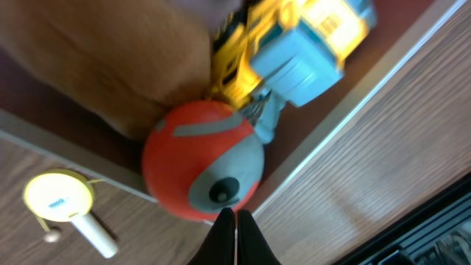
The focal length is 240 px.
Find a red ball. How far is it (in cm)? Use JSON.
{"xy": [203, 155], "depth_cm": 10.4}
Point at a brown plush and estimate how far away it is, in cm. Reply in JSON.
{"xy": [118, 51], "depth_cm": 10.3}
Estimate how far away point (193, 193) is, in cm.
10.5
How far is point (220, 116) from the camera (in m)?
0.113
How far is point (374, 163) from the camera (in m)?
0.270
